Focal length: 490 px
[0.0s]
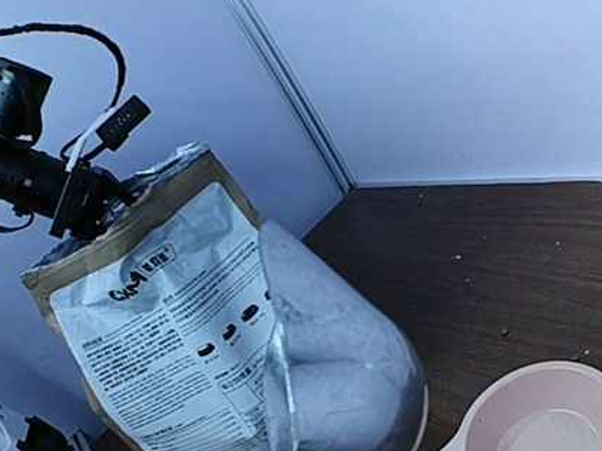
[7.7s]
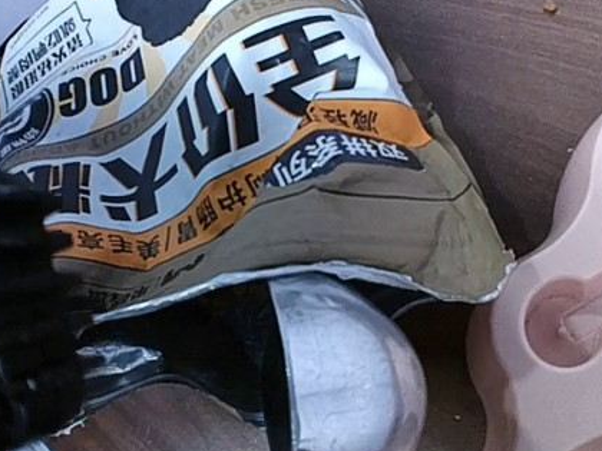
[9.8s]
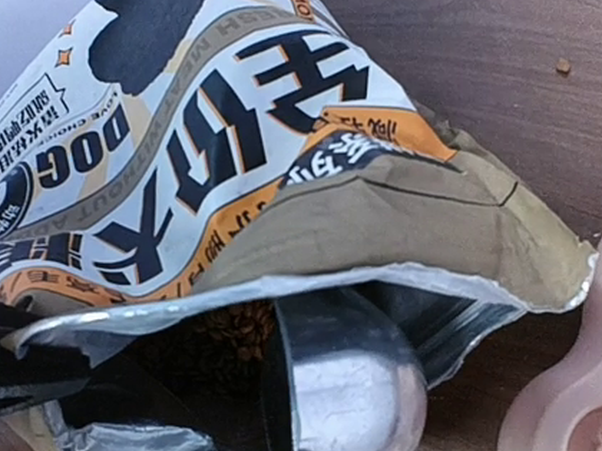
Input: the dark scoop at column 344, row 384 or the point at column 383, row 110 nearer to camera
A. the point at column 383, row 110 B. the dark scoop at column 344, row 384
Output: B
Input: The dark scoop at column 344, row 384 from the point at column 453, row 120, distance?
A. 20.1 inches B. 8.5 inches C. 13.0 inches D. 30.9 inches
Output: B
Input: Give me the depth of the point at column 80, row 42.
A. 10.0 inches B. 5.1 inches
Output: A
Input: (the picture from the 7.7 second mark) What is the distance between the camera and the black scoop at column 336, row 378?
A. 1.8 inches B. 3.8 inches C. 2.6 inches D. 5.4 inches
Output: B
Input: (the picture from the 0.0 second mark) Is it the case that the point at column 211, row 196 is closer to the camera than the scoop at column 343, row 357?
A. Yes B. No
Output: B
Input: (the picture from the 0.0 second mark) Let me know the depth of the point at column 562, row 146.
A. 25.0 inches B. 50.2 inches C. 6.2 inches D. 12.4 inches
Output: A
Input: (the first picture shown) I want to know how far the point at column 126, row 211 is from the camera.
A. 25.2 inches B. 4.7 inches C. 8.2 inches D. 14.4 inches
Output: D
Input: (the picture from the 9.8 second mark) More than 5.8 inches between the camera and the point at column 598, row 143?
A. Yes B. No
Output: A
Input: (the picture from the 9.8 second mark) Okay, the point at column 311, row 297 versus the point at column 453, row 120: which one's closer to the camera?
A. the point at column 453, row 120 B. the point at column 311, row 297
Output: B
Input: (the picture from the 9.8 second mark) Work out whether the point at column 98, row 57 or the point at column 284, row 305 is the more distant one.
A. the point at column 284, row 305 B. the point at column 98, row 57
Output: B
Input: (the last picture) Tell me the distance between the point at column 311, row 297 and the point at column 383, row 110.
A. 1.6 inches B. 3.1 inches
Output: B
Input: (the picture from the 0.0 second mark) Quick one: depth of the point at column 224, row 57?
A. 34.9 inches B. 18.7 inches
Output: A
